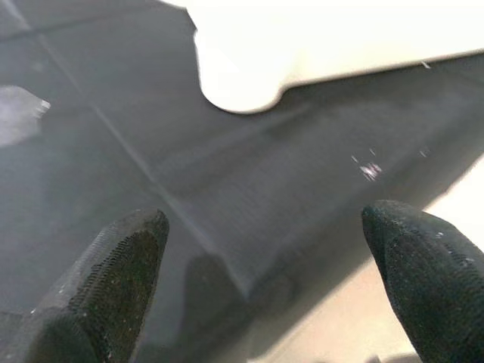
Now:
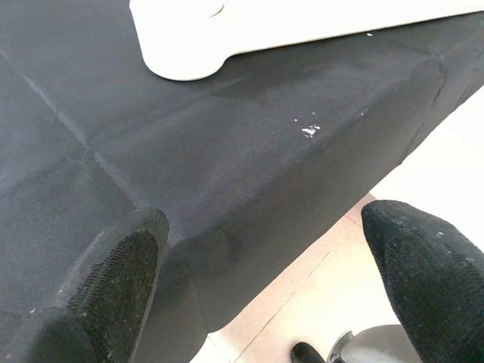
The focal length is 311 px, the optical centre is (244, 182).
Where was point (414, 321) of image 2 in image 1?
on the gripper
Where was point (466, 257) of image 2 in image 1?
on the gripper
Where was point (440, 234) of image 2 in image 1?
on the gripper
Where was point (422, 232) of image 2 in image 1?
on the gripper
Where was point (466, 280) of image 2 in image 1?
on the gripper
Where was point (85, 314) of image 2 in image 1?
on the gripper
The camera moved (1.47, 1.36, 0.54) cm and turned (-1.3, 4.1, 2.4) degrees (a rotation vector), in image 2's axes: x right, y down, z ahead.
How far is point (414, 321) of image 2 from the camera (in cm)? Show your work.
Same point in image 1: it moves with the camera, so can't triangulate
Depth ~ 7.5 cm
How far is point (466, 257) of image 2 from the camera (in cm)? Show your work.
Same point in image 1: it moves with the camera, so can't triangulate
Depth ~ 6.3 cm
